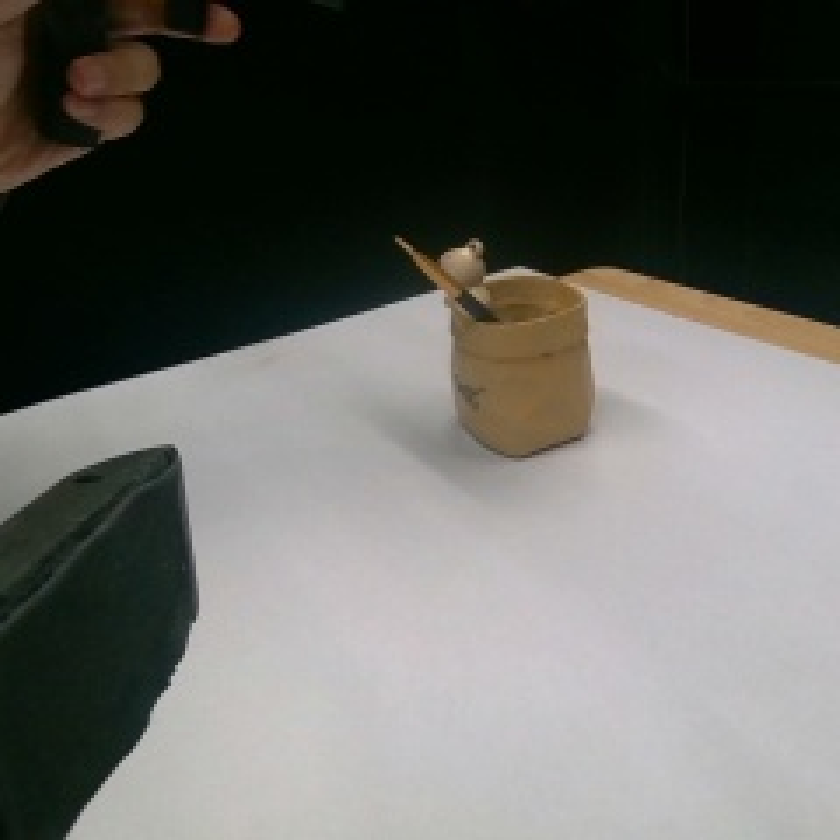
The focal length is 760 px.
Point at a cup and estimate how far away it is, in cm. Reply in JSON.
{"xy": [523, 362], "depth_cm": 38.0}
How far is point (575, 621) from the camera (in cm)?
29.3
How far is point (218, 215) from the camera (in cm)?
109.5
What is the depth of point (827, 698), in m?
0.248
